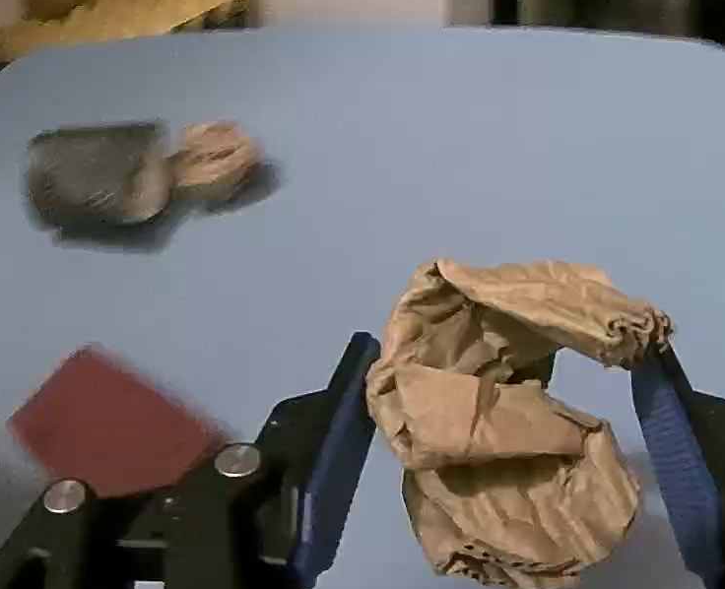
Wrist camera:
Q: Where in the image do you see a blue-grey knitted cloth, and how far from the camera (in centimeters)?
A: can't see any blue-grey knitted cloth
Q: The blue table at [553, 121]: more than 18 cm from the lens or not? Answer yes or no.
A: yes
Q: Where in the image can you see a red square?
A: [108, 426]
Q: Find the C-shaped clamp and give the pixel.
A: not found
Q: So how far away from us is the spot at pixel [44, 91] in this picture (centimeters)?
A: around 46.9 cm
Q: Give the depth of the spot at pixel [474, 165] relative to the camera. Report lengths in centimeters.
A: around 33.4 cm
